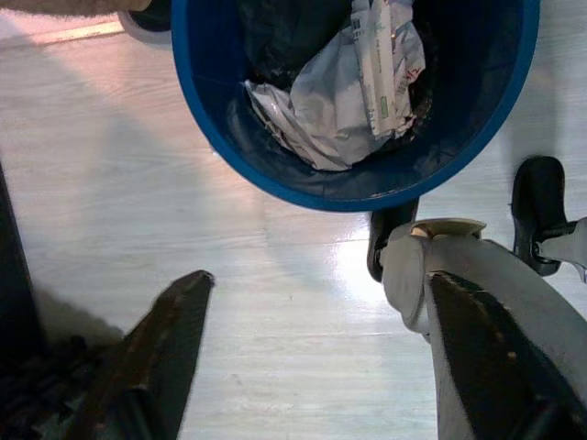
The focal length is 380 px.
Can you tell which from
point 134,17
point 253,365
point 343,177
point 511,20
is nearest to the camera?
point 511,20

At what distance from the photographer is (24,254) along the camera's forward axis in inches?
26.37

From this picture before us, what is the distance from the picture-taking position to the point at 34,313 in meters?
0.695

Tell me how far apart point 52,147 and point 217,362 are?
46.7 centimetres

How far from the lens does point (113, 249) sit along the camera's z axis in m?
0.651

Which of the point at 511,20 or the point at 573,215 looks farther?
the point at 573,215

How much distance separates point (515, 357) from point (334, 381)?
24.85 inches

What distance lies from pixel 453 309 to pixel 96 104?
2.152 feet

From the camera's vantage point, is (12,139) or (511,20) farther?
(12,139)

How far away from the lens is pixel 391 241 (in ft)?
1.222

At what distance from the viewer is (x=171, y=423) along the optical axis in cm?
7.6

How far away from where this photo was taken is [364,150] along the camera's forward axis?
0.433 meters

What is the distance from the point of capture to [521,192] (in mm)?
538

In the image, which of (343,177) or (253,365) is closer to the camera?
(343,177)

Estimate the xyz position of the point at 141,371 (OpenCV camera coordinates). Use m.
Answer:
(-0.028, 0.028, 0.067)

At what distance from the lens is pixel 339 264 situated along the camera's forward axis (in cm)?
60.3

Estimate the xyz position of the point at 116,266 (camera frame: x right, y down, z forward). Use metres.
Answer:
(-0.319, 0.083, 0.658)

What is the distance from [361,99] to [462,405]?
0.365 metres

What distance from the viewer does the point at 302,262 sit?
0.604 m

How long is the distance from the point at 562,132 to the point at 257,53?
17.37 inches

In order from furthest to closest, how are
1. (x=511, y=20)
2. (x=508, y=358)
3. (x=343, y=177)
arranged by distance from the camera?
(x=343, y=177) > (x=511, y=20) > (x=508, y=358)

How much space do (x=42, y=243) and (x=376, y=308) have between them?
1.950 ft

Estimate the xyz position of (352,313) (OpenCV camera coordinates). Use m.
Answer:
(0.094, 0.156, 0.619)
